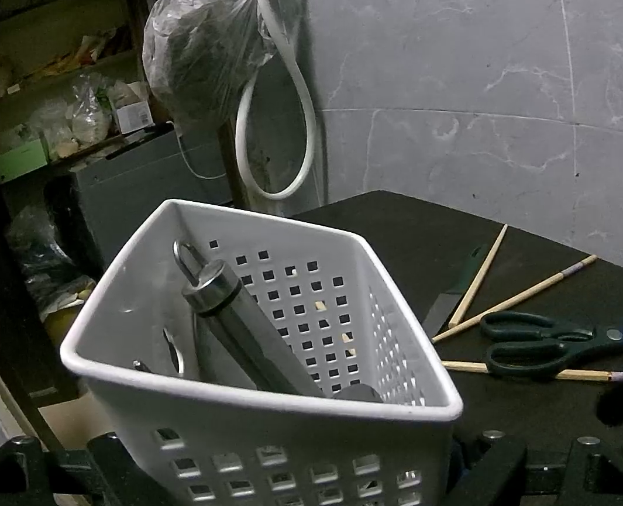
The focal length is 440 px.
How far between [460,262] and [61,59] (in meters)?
1.912

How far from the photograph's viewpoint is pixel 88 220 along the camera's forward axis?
3.633ft

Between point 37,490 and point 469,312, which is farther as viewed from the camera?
point 469,312

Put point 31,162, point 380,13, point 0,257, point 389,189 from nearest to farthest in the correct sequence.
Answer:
point 380,13
point 389,189
point 0,257
point 31,162

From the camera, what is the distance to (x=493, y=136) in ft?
1.672

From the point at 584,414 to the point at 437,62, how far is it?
479 millimetres

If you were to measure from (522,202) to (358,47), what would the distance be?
1.230 ft

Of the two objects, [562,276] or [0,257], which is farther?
[0,257]

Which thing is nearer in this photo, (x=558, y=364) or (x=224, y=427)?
(x=224, y=427)

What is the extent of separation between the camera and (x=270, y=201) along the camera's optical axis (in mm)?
883

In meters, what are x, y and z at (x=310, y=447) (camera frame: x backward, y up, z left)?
(-0.088, -0.042, 0.000)

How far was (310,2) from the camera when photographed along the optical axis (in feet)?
2.406

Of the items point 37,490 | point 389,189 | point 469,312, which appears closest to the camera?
point 37,490

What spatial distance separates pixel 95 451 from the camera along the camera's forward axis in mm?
87

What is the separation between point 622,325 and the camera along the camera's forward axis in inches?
12.07

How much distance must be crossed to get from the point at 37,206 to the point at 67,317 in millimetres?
516

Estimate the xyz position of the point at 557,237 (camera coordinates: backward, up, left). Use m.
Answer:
(-0.468, 0.026, -0.296)

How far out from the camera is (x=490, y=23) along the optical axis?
0.441m

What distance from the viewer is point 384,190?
76.2 centimetres

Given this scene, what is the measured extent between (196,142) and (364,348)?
1111 mm

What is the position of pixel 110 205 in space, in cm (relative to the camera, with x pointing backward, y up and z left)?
(-111.2, 14.3, 54.9)

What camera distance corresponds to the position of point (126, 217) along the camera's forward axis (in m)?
1.140

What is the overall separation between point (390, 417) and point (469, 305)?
324 mm
